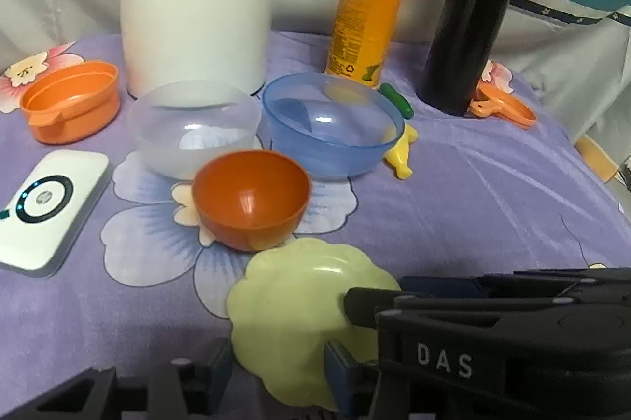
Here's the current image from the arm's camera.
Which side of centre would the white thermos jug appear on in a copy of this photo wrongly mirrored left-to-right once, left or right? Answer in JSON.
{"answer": "right"}
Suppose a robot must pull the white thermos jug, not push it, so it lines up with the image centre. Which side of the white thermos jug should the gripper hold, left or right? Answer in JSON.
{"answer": "right"}
